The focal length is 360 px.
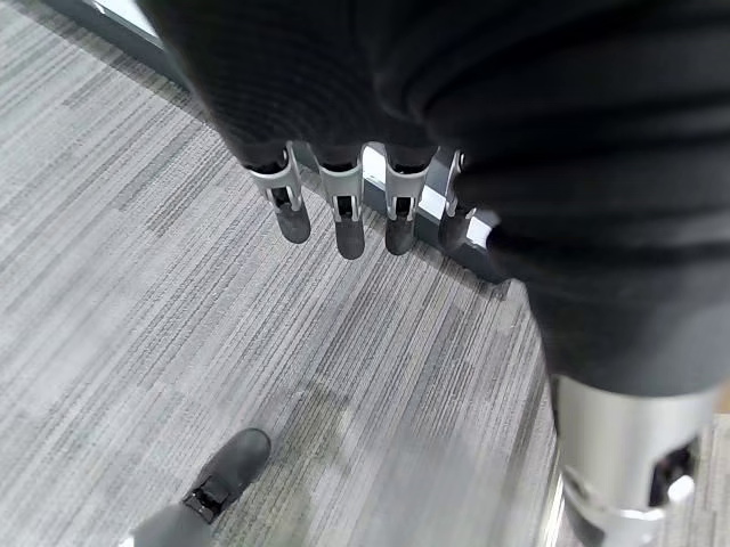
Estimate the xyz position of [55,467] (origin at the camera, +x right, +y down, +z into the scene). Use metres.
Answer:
(-0.412, 0.226, 0.461)

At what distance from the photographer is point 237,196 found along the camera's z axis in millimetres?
613

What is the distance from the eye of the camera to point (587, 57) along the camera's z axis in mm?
47

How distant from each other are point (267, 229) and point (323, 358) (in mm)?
240

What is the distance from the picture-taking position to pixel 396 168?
133 millimetres

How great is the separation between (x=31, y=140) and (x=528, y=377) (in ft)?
2.98

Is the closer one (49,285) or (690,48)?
(690,48)

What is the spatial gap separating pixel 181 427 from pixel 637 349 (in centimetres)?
57.4

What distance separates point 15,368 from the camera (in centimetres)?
47.5

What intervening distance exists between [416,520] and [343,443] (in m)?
0.16

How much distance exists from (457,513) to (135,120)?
2.718 ft

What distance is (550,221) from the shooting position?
0.06 meters

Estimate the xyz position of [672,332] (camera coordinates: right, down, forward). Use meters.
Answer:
(0.051, 0.007, 0.061)

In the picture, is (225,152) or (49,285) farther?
(225,152)

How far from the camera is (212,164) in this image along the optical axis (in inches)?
24.20

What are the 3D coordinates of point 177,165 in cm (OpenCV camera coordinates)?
(-32.6, -21.5, 59.8)

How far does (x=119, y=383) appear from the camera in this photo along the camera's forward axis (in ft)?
1.65

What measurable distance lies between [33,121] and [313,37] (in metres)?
0.75

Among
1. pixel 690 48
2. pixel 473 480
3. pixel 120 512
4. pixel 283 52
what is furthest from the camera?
pixel 473 480

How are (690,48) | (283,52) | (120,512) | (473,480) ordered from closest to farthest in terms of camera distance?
(690,48) < (283,52) < (120,512) < (473,480)

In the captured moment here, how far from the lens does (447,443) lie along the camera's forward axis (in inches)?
23.13

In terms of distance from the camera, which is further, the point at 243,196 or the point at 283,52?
the point at 243,196

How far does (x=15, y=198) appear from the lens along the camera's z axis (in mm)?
521
